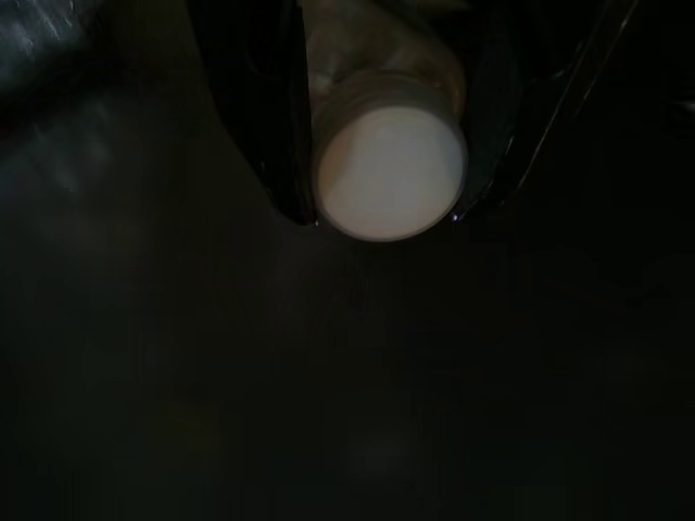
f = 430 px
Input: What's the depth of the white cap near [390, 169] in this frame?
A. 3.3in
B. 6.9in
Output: A. 3.3in
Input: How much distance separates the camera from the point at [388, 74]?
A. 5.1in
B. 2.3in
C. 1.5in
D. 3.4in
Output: D. 3.4in
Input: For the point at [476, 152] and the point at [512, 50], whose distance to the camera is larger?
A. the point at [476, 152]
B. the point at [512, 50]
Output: A. the point at [476, 152]
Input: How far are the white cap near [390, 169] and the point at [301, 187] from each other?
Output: 0.7in.
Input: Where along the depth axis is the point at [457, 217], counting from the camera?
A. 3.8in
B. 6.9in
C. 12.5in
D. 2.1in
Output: A. 3.8in
